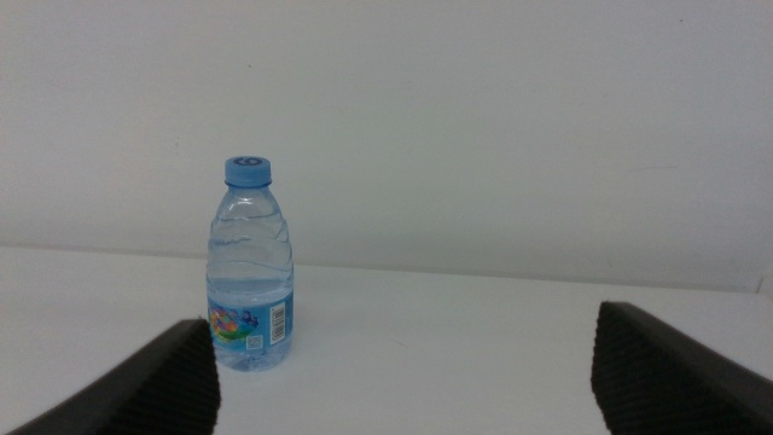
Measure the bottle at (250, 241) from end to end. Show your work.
Real size: about 16.7 cm
Edge pixels: (250, 156), (250, 370)
Size in pixels = 370 - 156 = 214 px
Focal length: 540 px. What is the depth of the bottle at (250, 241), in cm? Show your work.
Distance from the camera = focal length * real size / size in pixels = 540 * 16.7 / 214 = 42.1 cm
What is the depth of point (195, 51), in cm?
59.5
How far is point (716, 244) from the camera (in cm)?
68.1
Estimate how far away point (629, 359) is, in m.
0.103
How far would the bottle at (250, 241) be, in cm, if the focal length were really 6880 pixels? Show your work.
Distance from the camera = focal length * real size / size in pixels = 6880 * 16.7 / 214 = 536.9 cm
